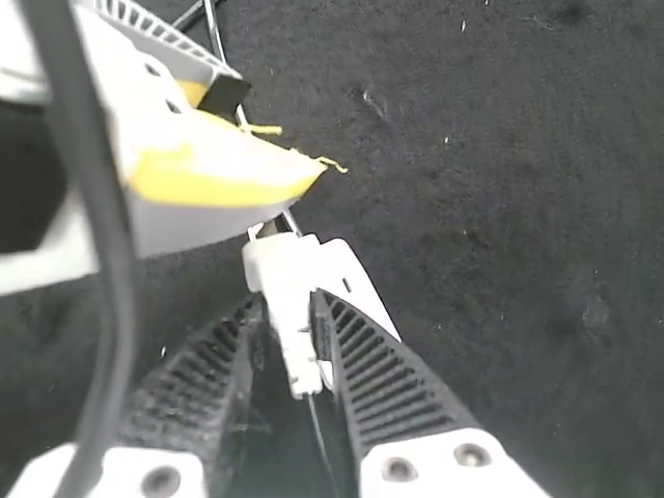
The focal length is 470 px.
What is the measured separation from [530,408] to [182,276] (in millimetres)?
144

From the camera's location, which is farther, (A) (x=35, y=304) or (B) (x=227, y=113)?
(A) (x=35, y=304)

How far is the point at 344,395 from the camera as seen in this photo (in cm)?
9.0

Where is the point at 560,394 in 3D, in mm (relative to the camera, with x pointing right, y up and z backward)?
(90, -59, -182)

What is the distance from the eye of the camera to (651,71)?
0.234m

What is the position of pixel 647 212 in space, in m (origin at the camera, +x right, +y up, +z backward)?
(0.142, 0.013, -0.209)

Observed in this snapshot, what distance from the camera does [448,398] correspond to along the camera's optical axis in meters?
0.087

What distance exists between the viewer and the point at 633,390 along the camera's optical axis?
0.184m

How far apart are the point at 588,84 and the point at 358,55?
0.368ft

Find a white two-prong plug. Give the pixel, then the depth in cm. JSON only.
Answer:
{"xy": [282, 272], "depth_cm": 13.1}

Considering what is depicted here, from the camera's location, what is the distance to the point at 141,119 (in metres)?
0.067

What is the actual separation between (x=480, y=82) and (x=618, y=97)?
68 mm

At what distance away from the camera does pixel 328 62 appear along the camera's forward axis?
22.2cm

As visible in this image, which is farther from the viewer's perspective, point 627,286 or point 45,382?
point 627,286

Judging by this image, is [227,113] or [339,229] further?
[339,229]

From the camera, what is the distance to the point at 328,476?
0.552 feet

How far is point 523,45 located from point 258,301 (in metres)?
0.195

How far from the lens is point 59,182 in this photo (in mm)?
73
